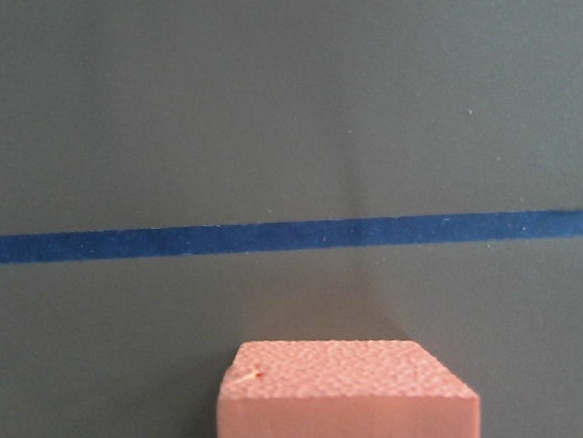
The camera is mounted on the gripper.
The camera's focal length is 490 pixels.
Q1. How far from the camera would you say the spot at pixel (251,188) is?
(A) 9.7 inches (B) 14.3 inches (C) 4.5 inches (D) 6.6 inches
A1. (D)

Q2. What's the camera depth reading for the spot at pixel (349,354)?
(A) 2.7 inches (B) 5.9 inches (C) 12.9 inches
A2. (B)

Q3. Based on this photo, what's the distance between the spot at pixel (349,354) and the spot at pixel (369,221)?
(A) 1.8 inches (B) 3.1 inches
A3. (A)

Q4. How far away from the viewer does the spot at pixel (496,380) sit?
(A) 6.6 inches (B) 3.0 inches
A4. (A)

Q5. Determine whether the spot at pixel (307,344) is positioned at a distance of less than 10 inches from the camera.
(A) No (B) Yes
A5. (B)

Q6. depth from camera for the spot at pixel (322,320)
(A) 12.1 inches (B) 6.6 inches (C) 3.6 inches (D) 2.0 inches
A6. (B)

